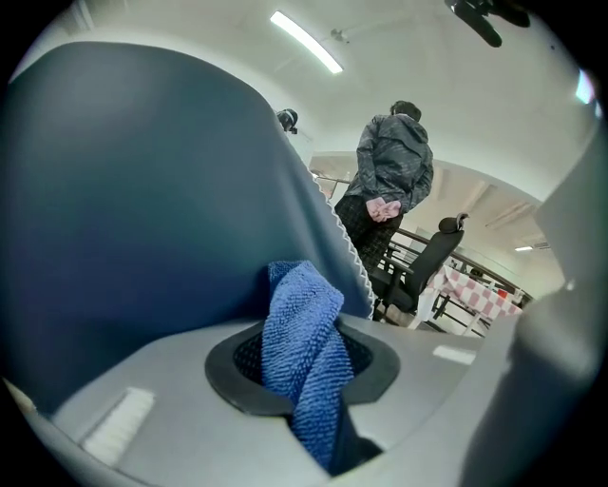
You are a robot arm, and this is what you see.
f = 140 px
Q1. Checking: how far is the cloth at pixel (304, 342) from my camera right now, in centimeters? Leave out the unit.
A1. 6.9

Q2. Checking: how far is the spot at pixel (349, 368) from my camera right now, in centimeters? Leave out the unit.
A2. 6.4

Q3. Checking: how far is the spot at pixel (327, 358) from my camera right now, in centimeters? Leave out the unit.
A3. 6.7

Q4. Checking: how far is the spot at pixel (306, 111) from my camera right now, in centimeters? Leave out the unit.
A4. 236.7

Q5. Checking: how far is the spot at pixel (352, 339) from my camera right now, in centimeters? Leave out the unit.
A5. 6.6

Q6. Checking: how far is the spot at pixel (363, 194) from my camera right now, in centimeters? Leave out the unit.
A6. 66.4

